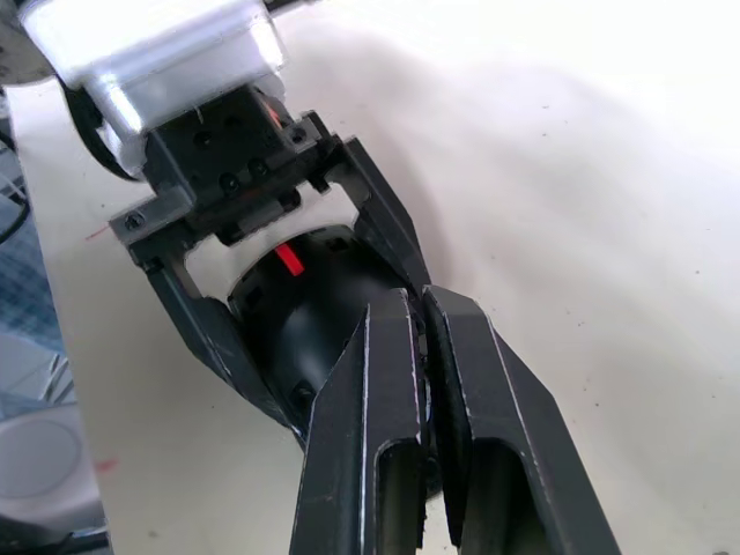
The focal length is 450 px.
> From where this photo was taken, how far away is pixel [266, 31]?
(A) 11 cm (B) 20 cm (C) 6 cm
A
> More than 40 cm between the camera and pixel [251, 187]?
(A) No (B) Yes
A
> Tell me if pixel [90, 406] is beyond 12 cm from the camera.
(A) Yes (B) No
A
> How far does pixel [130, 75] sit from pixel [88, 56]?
1 cm.
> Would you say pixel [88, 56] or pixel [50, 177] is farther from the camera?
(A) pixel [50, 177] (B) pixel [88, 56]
A
